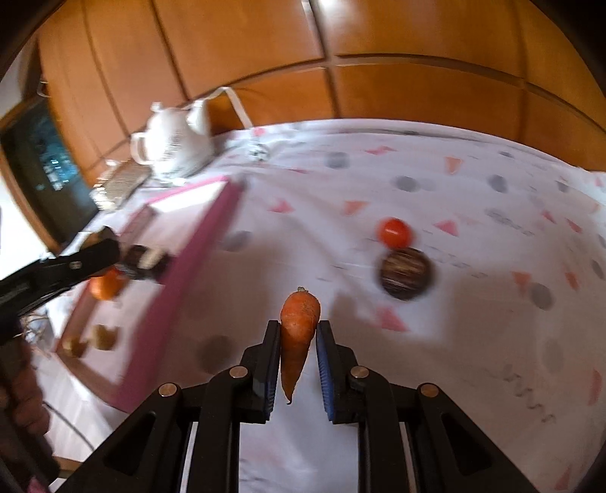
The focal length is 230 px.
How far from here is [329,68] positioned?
0.323 metres

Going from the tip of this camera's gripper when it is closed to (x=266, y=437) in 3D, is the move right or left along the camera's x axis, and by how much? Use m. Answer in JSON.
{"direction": "left", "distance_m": 0.020}

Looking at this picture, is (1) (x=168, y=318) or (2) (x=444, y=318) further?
(1) (x=168, y=318)

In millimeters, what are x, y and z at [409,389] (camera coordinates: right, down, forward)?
(41, 46, 70)

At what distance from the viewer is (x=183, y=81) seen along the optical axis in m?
0.406

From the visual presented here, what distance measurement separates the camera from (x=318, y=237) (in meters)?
0.215

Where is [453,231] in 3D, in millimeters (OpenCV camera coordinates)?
(149, -32, 186)

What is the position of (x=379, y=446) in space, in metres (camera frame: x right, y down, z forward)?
(0.021, 0.047, 0.044)

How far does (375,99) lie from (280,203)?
0.301 m

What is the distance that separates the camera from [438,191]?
0.231 meters

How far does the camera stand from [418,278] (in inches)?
5.51

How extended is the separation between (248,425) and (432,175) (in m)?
0.322

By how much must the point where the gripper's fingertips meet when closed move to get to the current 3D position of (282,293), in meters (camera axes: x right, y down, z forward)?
(-0.013, -0.014, 0.050)

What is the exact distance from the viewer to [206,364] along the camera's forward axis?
0.490 ft

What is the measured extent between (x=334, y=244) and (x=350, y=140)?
25.1 cm

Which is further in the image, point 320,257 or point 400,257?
point 320,257

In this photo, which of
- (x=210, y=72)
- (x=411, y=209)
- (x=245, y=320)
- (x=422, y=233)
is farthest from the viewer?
(x=210, y=72)

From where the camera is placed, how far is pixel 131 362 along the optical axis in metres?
0.130

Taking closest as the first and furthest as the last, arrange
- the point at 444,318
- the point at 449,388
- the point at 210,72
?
the point at 449,388 → the point at 444,318 → the point at 210,72

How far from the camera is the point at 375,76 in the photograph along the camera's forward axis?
0.992ft

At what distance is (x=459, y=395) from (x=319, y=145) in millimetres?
395

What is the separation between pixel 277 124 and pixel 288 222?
1.129 ft

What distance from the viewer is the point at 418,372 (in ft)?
0.390

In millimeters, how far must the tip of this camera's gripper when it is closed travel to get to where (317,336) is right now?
22

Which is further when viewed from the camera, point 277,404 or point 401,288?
point 401,288

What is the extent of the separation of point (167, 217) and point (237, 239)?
0.173 meters

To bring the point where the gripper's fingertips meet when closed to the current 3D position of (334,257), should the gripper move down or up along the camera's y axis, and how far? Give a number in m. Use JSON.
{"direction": "up", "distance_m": 0.043}
